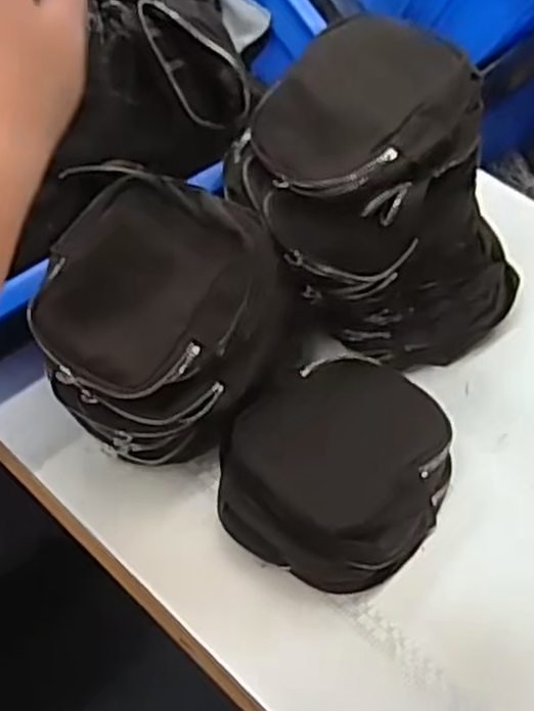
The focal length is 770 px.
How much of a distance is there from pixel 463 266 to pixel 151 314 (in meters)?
0.26

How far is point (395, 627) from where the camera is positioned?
0.48 metres

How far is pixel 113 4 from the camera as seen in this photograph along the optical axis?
0.64 metres

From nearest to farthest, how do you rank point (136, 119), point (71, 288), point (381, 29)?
1. point (71, 288)
2. point (381, 29)
3. point (136, 119)

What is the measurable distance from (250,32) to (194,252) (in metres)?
0.32

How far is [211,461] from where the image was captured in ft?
1.83

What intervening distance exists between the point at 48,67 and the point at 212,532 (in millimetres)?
297

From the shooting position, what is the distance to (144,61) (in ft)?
2.10

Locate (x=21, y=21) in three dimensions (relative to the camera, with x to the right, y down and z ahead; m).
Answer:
(-0.122, -0.158, 0.408)

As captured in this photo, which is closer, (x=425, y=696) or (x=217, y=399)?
(x=425, y=696)

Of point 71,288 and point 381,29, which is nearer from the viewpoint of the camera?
point 71,288

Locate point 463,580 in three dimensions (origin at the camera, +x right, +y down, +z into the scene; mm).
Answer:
(133, 155, 507)

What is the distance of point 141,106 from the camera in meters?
0.65

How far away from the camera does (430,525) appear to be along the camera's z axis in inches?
20.87

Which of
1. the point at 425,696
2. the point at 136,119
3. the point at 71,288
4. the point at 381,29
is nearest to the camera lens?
the point at 425,696

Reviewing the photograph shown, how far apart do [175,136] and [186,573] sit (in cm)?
36.7

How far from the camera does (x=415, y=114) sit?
1.766 feet

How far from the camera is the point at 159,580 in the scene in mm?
510

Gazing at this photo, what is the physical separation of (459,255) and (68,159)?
0.31 m

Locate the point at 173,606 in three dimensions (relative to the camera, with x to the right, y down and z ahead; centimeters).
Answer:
(-6.5, 17.5, 50.2)

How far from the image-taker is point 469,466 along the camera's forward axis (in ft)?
1.85

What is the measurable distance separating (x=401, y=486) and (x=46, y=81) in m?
0.31

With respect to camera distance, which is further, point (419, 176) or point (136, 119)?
point (136, 119)
